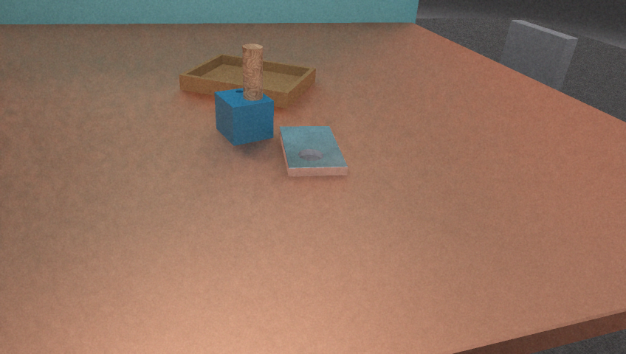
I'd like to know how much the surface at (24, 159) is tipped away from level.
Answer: 0°
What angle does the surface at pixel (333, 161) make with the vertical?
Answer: 90°
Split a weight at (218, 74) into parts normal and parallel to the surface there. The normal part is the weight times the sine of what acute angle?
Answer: 90°
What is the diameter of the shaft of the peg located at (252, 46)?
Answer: 2.6 centimeters
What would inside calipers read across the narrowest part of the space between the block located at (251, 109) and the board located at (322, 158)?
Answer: 1.0 centimeters
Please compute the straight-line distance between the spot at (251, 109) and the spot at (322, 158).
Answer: 11.9 centimeters
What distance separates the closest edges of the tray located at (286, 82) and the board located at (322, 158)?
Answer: 9.6 centimeters
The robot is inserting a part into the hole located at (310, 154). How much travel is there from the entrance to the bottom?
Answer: 0.8 centimeters
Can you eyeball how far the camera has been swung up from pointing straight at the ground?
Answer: 60°
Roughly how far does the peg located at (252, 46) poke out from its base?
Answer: 6.9 centimeters
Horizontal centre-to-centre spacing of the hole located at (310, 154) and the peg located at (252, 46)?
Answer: 11.3 centimeters
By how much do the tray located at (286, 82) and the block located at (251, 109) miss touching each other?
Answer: 7.1 centimeters
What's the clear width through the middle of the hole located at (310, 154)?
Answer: 3.2 centimeters
